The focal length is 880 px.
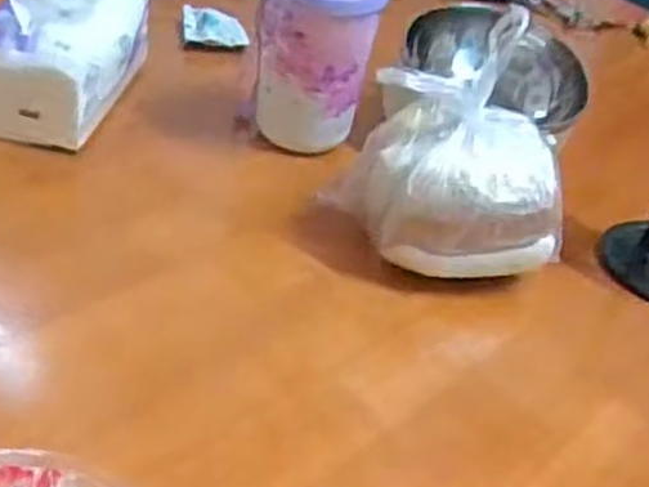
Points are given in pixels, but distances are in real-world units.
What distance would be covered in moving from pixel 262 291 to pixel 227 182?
147 mm

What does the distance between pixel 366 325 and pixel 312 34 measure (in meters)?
0.22

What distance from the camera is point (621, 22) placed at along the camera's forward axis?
102.8cm

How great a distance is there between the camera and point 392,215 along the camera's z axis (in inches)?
22.45

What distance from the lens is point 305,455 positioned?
462 millimetres

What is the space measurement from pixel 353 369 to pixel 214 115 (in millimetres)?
322

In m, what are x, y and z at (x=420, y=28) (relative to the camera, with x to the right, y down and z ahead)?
(0.073, -0.166, 0.739)

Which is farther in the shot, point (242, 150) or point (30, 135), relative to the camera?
point (242, 150)

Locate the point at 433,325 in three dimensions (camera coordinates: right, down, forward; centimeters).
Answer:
(6.6, 5.2, 55.5)

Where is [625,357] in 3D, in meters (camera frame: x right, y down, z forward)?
(0.182, 0.071, 0.558)

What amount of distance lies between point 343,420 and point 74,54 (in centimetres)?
33.3

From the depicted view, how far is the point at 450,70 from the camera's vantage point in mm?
736

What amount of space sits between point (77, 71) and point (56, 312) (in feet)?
0.66

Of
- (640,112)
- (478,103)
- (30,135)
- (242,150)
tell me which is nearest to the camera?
(478,103)

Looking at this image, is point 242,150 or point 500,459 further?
point 242,150

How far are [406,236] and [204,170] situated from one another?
199 mm

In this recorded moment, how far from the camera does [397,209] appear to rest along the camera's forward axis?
22.28 inches

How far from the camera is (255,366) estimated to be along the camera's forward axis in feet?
1.68

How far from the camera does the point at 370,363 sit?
0.52 m

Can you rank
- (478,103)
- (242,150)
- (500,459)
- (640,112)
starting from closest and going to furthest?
(500,459) < (478,103) < (242,150) < (640,112)

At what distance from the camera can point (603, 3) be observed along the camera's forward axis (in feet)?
3.45

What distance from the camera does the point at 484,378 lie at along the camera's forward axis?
52.4 centimetres
